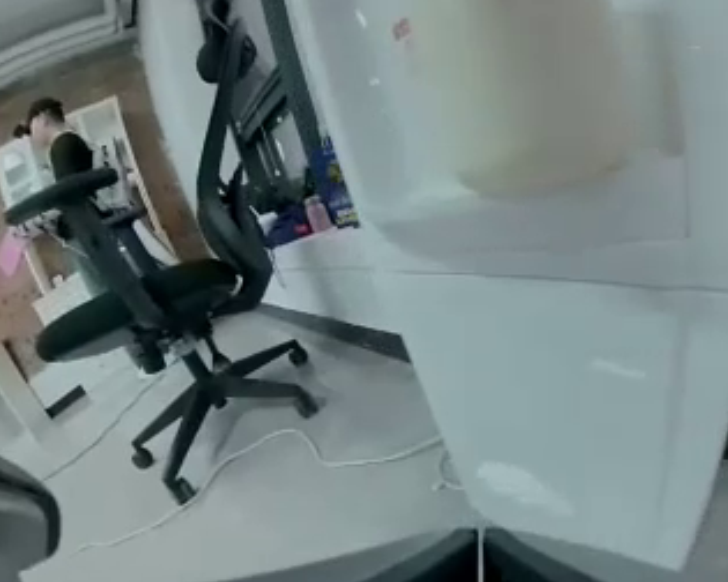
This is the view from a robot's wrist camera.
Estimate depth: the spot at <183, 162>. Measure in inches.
Approx. 104.0 in.
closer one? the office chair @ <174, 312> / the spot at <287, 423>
The office chair @ <174, 312>.
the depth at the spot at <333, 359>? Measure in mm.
Approx. 1243 mm.
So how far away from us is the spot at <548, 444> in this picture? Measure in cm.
Approx. 24.2 cm.
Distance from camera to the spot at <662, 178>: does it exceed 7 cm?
Yes.
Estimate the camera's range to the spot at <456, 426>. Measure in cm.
Approx. 35.4 cm.
